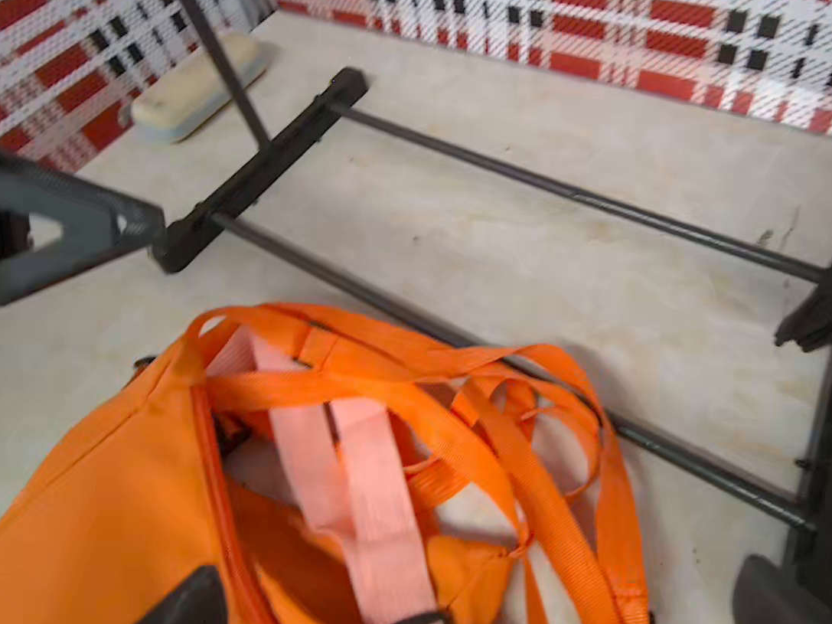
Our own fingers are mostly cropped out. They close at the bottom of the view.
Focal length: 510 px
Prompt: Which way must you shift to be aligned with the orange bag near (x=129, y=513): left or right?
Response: Left.

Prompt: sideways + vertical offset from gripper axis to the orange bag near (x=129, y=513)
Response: Left 18.5 cm, down 12.8 cm.

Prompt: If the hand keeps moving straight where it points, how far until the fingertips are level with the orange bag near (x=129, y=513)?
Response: Approximately 13.7 cm.

